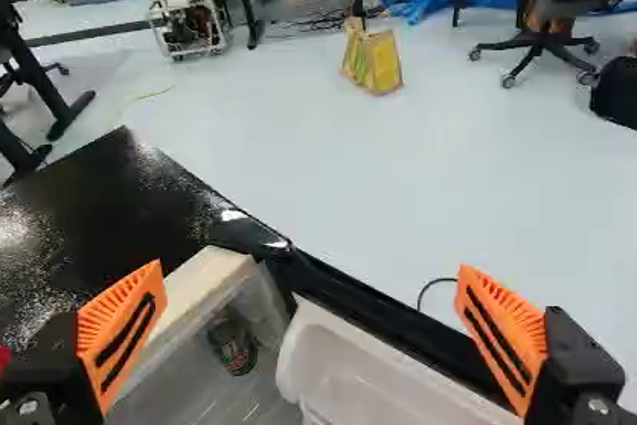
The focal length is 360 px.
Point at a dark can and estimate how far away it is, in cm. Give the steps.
Position in the image: (229, 334)
Endpoints: (215, 353), (251, 333)
Span in the image = √((251 − 215)² + (353 − 333)²) = 41 px
Actual span ≈ 6.6 cm
Distance from the camera = focal length × actual span ÷ span in the image = 360 × 6.6 ÷ 41 = 58.0 cm
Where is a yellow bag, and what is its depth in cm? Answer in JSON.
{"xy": [372, 63], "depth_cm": 203.6}
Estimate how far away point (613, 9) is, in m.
2.522
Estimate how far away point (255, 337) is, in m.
0.663
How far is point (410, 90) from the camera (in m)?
2.128
